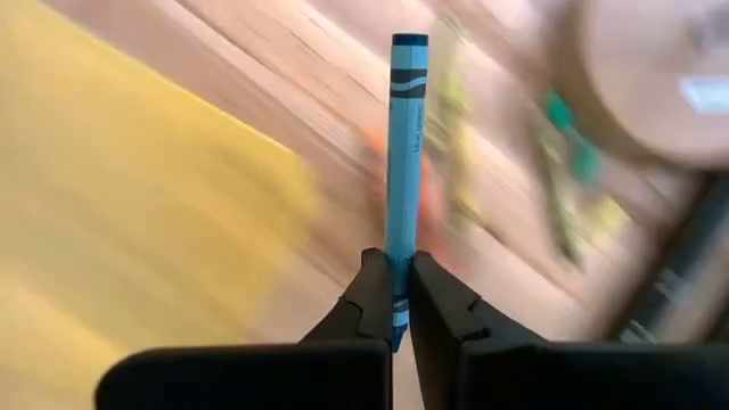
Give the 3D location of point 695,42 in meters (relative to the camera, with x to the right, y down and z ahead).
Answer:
(0.177, -0.089, 0.201)

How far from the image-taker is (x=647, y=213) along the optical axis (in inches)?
9.16

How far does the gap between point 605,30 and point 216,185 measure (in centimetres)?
23.1

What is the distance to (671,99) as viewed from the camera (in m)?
0.20

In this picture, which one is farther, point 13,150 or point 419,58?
point 13,150

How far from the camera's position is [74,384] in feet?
0.65

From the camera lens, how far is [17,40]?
0.664ft

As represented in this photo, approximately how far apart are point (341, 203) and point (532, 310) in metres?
0.13

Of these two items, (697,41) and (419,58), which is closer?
(419,58)

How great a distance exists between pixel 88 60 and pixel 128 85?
0.084 ft

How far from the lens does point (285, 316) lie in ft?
0.70

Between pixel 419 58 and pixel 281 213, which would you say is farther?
pixel 281 213

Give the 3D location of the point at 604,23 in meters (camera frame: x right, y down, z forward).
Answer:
(0.126, -0.098, 0.199)

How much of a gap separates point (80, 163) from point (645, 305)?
1.116ft

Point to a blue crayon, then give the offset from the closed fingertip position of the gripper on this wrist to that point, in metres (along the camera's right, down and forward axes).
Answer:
(407, 148), offset (-0.002, -0.032, -0.022)

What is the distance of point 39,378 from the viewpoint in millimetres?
197

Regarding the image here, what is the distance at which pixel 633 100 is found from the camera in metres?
0.20

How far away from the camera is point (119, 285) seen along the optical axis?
0.20m
